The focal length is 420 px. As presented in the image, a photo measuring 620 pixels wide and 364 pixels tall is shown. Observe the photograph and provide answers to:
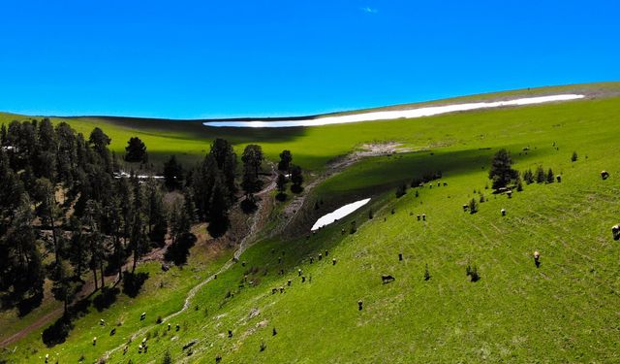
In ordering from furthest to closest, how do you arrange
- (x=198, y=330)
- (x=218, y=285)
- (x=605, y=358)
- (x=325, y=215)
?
(x=325, y=215)
(x=218, y=285)
(x=198, y=330)
(x=605, y=358)

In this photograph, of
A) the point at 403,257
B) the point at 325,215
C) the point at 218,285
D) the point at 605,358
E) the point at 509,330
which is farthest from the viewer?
the point at 325,215

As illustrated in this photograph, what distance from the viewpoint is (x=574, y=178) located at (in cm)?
3916

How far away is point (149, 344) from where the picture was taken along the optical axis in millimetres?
47281

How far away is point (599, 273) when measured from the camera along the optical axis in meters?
24.3

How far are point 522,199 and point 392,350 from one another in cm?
2172

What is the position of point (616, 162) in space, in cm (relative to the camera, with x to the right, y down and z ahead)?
(2782, -176, 3841)

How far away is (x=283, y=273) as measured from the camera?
2144 inches

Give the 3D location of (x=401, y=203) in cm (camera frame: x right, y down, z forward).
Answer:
(1268, 295, 5862)

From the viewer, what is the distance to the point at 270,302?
4200cm

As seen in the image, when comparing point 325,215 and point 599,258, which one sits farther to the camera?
point 325,215

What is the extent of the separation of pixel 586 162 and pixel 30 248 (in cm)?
8590

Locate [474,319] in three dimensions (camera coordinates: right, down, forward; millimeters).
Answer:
(9636, 8073, 24844)

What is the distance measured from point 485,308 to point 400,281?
28.2 feet

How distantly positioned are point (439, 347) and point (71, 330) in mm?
62116

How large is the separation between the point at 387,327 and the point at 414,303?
2.77m

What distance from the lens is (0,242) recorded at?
254 ft

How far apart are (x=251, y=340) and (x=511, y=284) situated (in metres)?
20.4

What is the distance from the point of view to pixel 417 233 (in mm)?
42125

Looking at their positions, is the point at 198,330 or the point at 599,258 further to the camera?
the point at 198,330

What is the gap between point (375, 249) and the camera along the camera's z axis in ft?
140

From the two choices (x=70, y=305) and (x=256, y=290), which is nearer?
(x=256, y=290)

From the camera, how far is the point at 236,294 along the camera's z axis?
182 ft
